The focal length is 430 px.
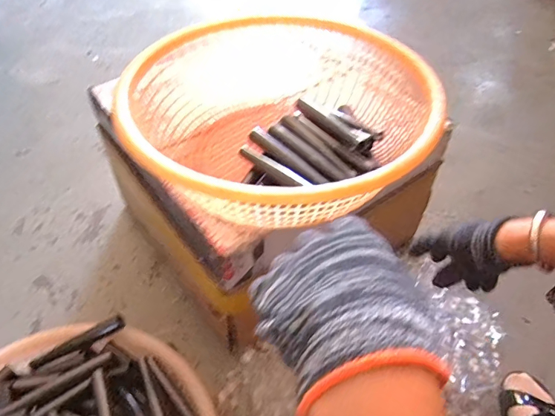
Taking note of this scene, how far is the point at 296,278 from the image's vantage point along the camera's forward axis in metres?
0.238

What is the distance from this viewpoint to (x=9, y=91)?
49.33 inches

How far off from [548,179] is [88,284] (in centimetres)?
106.0

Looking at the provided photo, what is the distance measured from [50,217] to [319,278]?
0.886 metres

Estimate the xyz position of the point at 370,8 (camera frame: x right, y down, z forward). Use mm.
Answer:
(373, -800, 1732)

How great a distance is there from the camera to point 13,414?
20.48 inches

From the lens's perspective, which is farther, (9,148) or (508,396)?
(9,148)

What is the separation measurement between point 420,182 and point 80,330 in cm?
60.3

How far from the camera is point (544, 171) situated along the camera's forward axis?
1.054m

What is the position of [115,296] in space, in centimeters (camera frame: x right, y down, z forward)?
(-30.6, 16.6, 81.6)

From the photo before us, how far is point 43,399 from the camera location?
540 millimetres

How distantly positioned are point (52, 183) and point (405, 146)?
32.10 inches

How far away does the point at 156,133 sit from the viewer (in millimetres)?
661

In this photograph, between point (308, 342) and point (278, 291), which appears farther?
point (278, 291)

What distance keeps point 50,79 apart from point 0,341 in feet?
2.729

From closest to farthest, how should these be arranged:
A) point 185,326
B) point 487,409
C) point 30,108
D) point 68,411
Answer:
1. point 68,411
2. point 487,409
3. point 185,326
4. point 30,108

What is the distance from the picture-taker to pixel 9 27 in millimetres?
1475

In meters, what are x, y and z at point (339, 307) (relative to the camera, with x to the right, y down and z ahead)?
(0.029, 0.046, 0.200)

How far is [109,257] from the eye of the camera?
0.879 m

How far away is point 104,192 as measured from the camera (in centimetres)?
97.9

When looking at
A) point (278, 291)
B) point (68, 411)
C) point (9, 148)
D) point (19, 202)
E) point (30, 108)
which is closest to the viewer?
point (278, 291)

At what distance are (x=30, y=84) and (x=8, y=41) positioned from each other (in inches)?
10.97

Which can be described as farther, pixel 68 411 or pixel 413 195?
pixel 413 195
